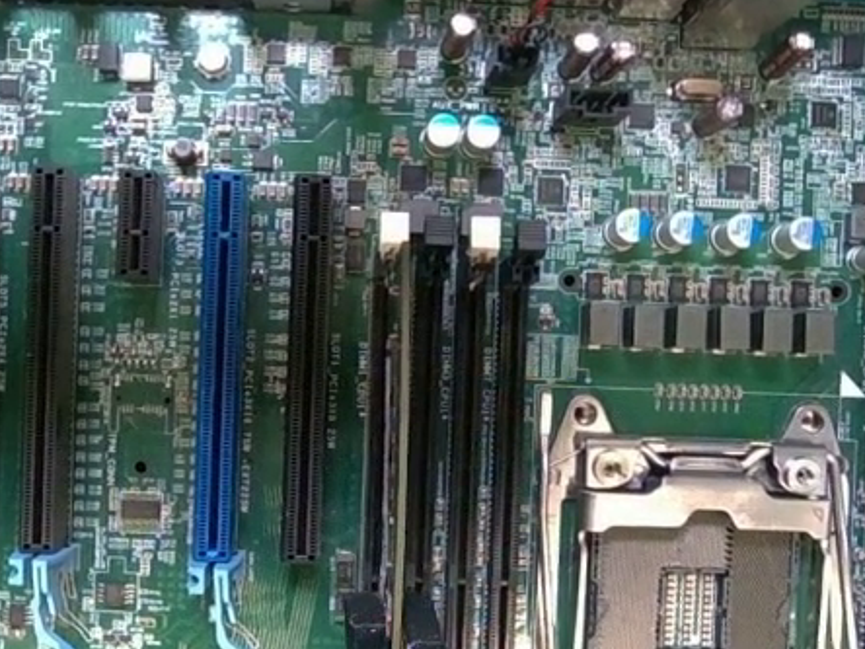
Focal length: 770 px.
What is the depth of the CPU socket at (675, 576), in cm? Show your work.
Physical size ≈ 7.6 cm
Edges: (536, 572), (851, 583)
Apparent size = √((851 − 536)² + (583 − 572)²) = 315 px
Depth = focal length × physical size / apparent size = 770 × 7.6 / 315 = 18.6 cm
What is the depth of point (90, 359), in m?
0.185
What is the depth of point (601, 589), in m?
0.183
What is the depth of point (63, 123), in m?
0.185
